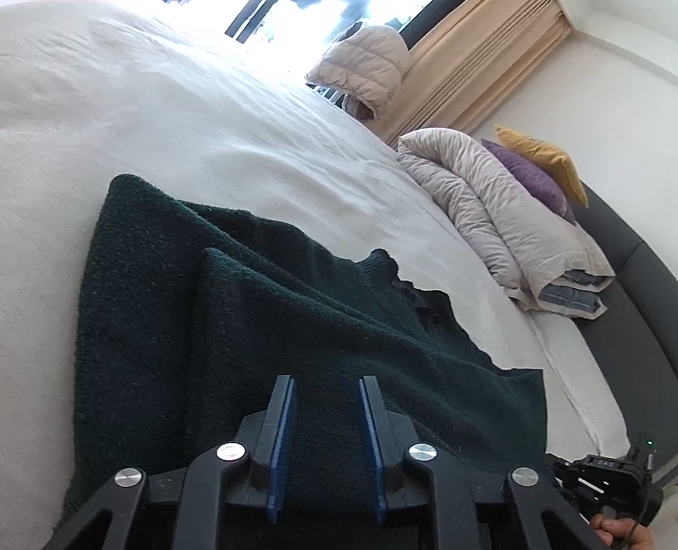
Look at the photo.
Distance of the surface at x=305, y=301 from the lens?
0.173 m

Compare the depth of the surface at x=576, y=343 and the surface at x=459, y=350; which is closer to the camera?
the surface at x=459, y=350

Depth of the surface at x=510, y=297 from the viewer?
0.981 m

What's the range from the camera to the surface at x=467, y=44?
1.961 m

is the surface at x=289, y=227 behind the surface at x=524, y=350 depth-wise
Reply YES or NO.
NO

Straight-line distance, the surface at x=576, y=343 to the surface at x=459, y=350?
1.029 m

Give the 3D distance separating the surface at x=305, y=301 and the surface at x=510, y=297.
0.980 m

